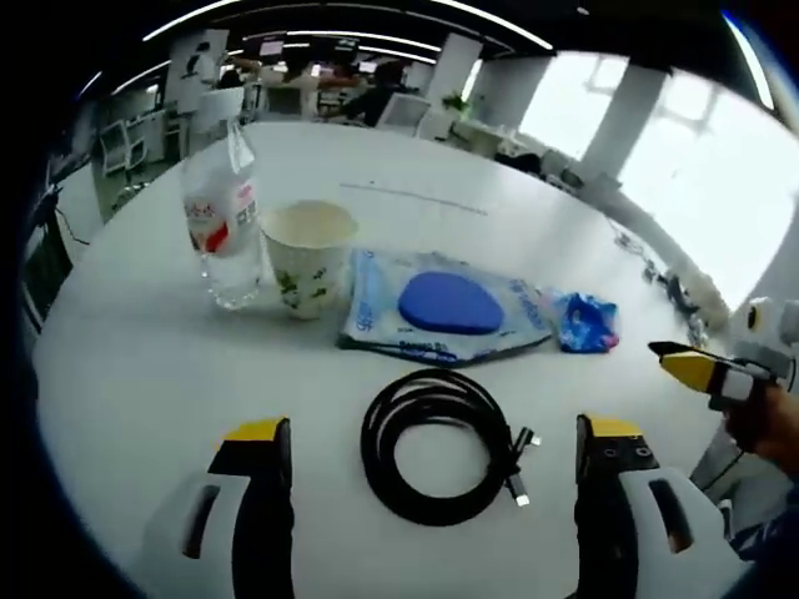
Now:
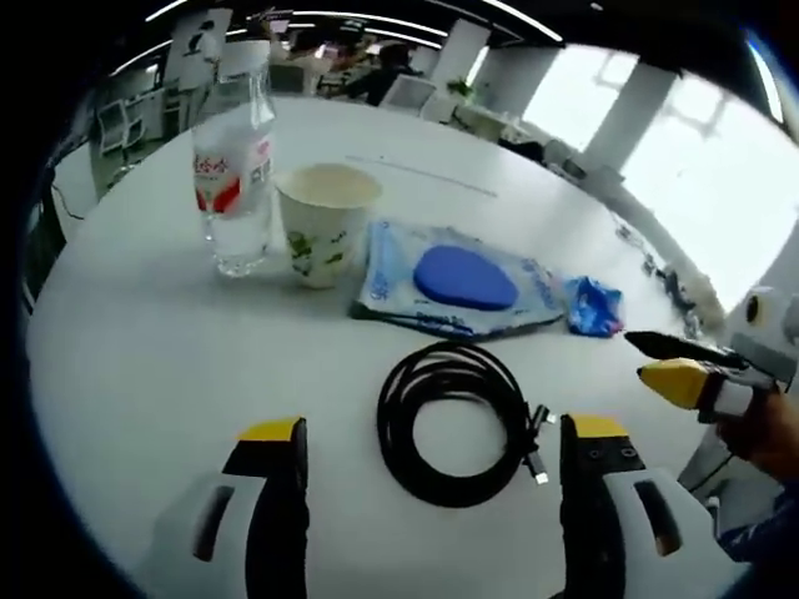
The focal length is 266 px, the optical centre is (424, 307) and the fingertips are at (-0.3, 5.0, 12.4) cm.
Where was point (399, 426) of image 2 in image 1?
[382, 449]
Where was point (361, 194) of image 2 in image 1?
[339, 232]
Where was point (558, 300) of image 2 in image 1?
[546, 319]
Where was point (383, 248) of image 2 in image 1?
[368, 279]
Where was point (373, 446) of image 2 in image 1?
[358, 467]
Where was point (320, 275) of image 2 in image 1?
[307, 307]
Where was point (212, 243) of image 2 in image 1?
[208, 279]
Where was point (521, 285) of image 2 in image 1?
[507, 306]
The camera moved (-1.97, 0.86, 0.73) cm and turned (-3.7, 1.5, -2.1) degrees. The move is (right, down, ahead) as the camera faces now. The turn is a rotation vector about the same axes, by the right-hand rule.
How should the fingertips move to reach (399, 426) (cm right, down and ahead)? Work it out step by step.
Same point in image 1: (382, 449)
Lens distortion: too large to triangulate
Depth by eye ≈ 14.7 cm
Right of the camera ≈ -1.5 cm
Down from the camera ≈ 7.1 cm
Offset = (right, down, depth) − fingertips = (-1.5, 7.1, 14.7) − (-0.3, 5.0, 12.4) = (-1.2, 2.1, 2.3) cm
Would closing now pinch that exact spot? no
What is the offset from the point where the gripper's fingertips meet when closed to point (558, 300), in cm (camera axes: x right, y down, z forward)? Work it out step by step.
Same point in image 1: (546, 319)
Lens distortion: too large to triangulate
Depth by eye ≈ 26.8 cm
Right of the camera ≈ 14.8 cm
Down from the camera ≈ -0.9 cm
Offset = (right, down, depth) − fingertips = (14.8, -0.9, 26.8) − (-0.3, 5.0, 12.4) = (15.1, -5.9, 14.4) cm
Would closing now pinch that exact spot? no
